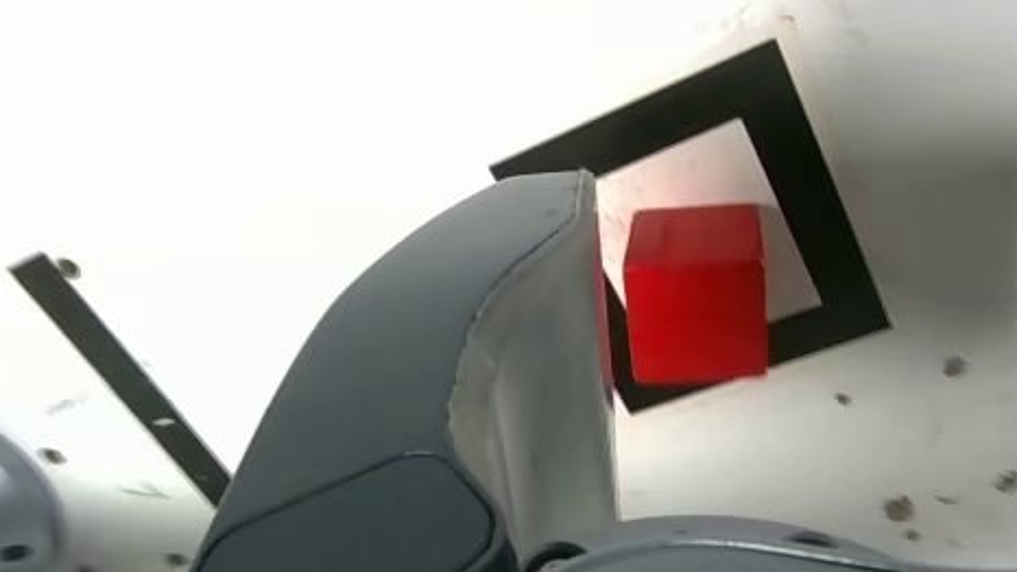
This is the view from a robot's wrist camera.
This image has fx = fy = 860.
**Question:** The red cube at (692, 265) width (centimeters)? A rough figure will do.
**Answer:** About 4 cm.

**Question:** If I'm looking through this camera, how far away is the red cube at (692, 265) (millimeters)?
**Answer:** About 242 mm.

